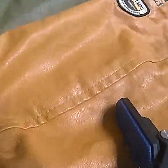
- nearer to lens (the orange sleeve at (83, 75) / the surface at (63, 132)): surface at (63, 132)
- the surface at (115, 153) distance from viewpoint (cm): 10.3
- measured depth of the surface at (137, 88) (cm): 13.9
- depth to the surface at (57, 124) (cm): 11.5
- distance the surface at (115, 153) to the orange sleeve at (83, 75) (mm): 63
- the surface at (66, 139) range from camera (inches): 4.3
